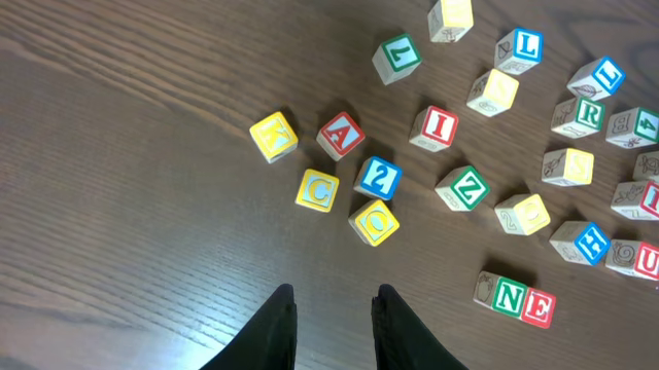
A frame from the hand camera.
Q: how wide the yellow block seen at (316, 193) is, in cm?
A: 3 centimeters
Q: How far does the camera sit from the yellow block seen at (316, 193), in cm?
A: 28 centimeters
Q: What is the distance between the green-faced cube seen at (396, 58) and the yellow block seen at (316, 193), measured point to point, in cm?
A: 14 centimeters
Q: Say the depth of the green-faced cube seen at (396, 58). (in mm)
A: 297 millimeters
